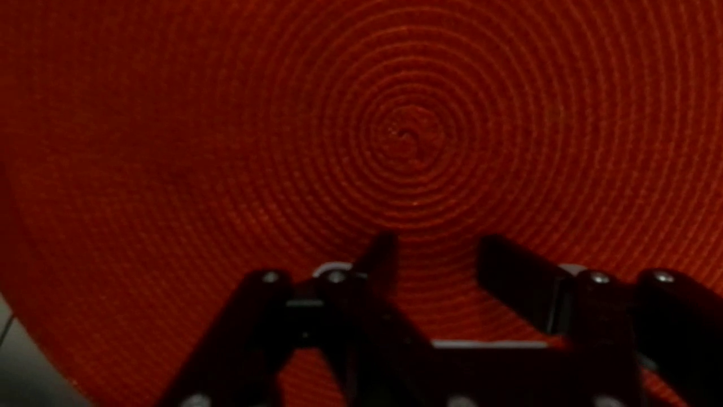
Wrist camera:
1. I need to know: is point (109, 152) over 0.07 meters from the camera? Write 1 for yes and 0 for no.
1
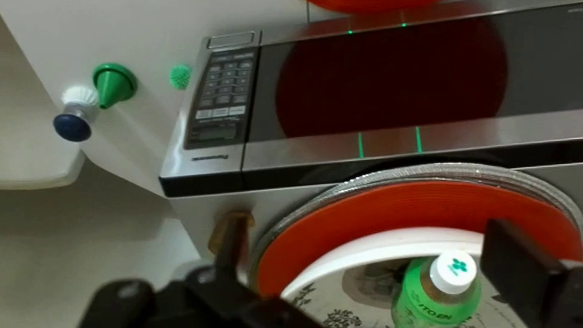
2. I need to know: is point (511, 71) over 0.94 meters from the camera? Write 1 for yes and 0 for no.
0
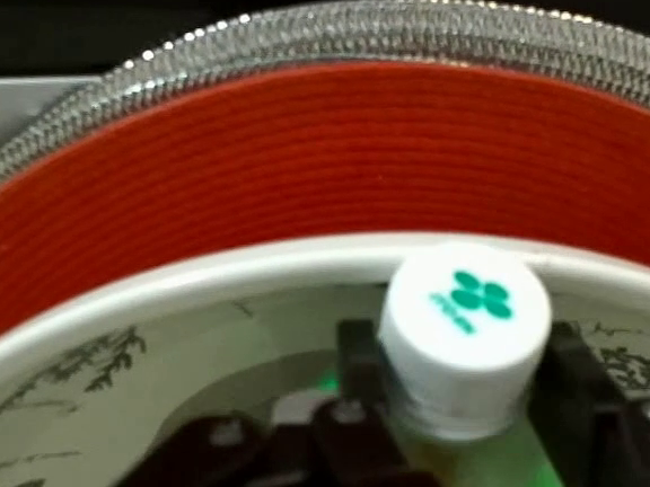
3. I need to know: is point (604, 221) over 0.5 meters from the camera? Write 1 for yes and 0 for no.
0
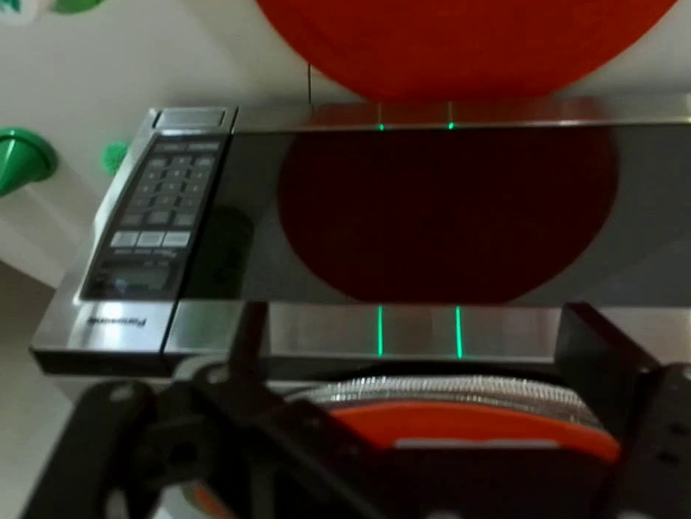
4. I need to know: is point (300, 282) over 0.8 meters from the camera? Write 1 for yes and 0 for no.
0
